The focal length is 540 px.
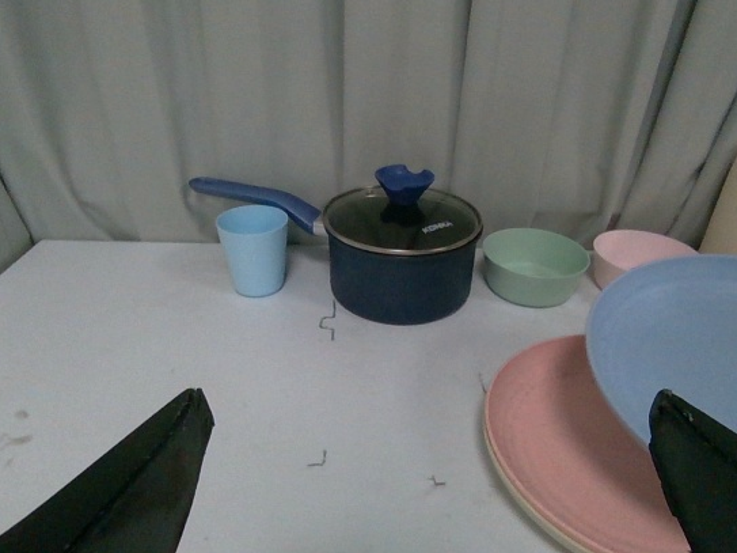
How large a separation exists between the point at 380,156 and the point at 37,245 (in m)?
0.46

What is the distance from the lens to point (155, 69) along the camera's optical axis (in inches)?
21.92

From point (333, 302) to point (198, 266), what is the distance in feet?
0.60

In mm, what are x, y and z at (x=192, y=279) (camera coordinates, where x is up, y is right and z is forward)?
(-3, -208, 637)

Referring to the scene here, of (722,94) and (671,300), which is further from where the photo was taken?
(722,94)

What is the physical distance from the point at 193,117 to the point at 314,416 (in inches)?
14.11

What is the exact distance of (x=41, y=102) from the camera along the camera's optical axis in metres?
0.58

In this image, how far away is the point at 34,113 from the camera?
584 mm

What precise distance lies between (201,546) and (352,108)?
0.43 m

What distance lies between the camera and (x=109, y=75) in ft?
1.83

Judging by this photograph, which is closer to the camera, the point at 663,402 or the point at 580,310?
the point at 663,402

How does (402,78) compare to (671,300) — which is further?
(402,78)

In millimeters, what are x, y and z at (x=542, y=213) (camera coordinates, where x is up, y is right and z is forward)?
(76, 213, 663)

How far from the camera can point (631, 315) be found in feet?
1.32

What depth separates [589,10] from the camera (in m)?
0.53

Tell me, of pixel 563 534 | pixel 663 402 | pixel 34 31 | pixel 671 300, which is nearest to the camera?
pixel 663 402

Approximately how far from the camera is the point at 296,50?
551mm

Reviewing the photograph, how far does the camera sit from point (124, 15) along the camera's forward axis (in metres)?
0.53

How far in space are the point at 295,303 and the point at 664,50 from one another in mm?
473

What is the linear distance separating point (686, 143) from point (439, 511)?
496mm

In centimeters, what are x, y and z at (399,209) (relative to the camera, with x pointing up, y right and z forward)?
(7.0, 3.3, 57.2)

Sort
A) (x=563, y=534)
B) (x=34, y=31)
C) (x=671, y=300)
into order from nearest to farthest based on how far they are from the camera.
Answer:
(x=563, y=534) → (x=671, y=300) → (x=34, y=31)

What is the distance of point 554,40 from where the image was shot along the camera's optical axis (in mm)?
536
